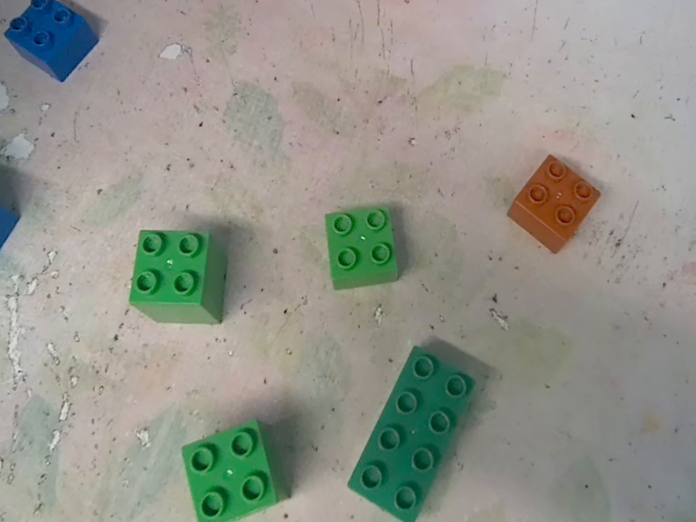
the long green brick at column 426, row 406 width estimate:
3 cm
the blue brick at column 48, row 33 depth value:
33 cm
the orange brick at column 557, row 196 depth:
31 cm
